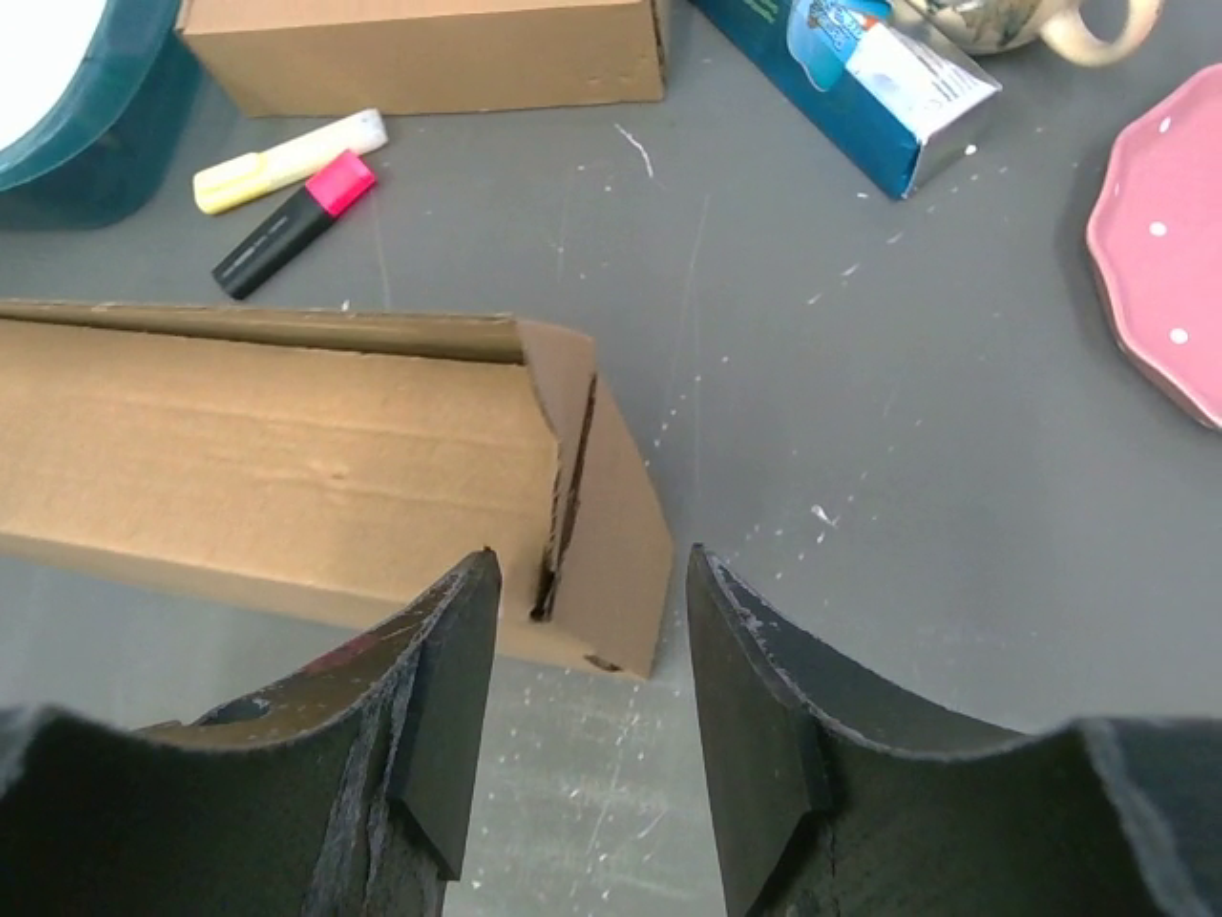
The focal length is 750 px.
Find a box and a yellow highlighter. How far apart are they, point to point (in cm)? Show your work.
Box: pixel (281, 56), depth: about 40.4 cm
Yellow highlighter: pixel (249, 176), depth: about 42.5 cm
Offset in the image plane: about 6.4 cm
Depth offset = 42.5 - 40.4 = 2.1 cm
Straight-line distance = sqrt(offset in the image plane^2 + depth offset^2) = sqrt(6.4^2 + 2.1^2) = 6.7 cm
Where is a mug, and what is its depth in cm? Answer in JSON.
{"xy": [986, 27], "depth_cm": 34.0}
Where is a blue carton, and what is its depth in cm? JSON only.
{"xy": [898, 96], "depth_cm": 33.6}
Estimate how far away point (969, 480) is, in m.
0.327
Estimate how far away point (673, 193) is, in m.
0.391
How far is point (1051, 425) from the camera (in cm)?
32.7
